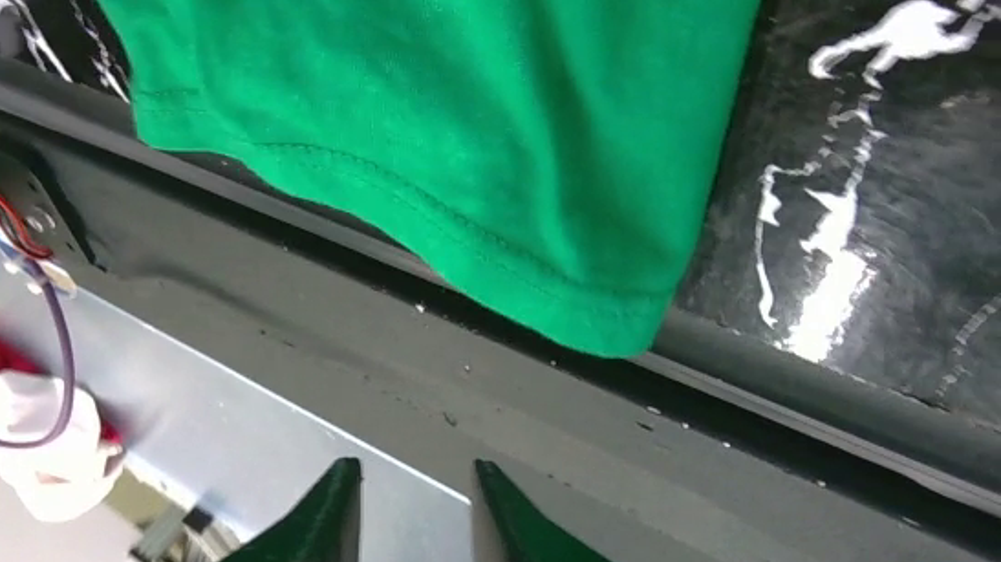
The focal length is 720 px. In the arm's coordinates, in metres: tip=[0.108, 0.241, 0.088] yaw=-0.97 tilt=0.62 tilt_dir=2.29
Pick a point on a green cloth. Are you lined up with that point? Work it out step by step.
Green cloth: at (511, 99)
Spot straight below the gripper: (539, 317)
Error right in the image ≈ -0.018 m
Error up in the image ≈ 0.048 m
Image right, in the arm's axes = (cos(yaw), sin(yaw)) = (cos(-0.97), sin(-0.97)) = (0.565, -0.825)
Image up, in the arm's axes = (-sin(yaw), cos(yaw)) = (0.825, 0.565)
Move = error right × image right + error up × image up = -0.018 × (0.565, -0.825) + 0.048 × (0.825, 0.565) = (0.029, 0.042) m
New position = tip + move = (0.108, 0.241) + (0.029, 0.042) = (0.137, 0.283) m
Length of the move = √(0.029² + 0.042²) = 0.051 m
Lined up (within 0.02 m)? 0.051 ≥ 0.02, so no
